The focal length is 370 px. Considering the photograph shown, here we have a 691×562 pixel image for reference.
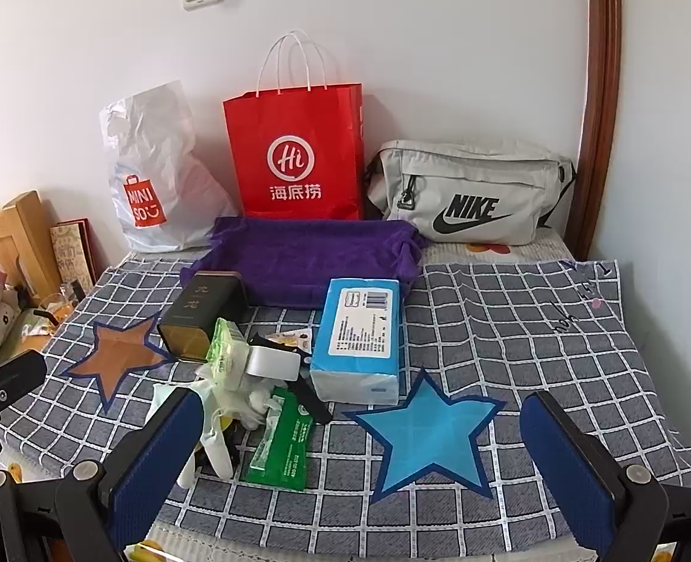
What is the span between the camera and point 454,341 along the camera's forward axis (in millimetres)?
456

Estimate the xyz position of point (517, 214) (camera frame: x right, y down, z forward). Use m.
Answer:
(0.306, -0.120, 0.612)

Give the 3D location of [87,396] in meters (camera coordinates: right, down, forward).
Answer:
(-0.352, 0.155, 0.399)

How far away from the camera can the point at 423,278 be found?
579 mm

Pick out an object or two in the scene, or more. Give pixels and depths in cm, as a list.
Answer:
- white tape dispenser (273,363): 36.3 cm

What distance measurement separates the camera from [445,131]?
2.268 ft

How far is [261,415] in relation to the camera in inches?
14.68

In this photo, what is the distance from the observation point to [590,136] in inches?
24.25

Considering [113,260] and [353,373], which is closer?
[353,373]

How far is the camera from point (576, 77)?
22.99 inches

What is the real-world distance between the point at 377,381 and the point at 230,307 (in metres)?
0.228

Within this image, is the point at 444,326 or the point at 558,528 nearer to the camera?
the point at 558,528

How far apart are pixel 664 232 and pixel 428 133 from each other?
1.616 ft

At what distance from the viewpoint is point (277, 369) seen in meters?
0.365

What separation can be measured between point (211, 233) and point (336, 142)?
0.290m

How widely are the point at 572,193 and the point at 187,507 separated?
905 millimetres

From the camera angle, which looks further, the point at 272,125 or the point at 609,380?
the point at 272,125

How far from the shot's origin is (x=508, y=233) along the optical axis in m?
0.632
